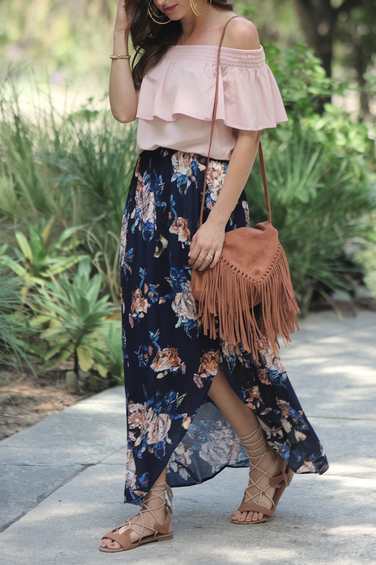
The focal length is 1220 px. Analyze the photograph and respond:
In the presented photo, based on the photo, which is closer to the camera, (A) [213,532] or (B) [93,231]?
(A) [213,532]

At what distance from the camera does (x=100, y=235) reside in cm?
835

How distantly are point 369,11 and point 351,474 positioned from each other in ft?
64.1

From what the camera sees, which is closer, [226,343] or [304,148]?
[226,343]

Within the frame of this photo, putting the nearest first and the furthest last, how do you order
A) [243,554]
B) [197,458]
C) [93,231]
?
[243,554] < [197,458] < [93,231]

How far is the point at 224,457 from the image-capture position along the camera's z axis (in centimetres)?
429

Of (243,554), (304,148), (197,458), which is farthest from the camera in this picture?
(304,148)

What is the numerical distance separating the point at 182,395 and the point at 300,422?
45 cm

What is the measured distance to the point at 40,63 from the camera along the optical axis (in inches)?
407

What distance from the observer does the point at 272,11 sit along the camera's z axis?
81.4ft

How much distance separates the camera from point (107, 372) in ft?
23.5

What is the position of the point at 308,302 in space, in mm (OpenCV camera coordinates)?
(1042, 173, 10547)

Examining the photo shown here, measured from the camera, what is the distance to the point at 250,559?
3539 millimetres

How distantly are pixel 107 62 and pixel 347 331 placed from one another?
16.5 m

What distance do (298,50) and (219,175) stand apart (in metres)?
7.10

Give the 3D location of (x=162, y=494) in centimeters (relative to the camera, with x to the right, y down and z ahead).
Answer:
(-8, 68, 392)

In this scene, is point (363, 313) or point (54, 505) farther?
point (363, 313)

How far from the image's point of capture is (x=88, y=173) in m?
8.20

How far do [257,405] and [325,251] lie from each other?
586 cm

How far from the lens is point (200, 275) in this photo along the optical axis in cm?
364

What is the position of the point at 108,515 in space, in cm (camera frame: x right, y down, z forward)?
(-27, 80, 418)

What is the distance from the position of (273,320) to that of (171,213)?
1.51 feet

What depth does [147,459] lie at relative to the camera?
3.86m
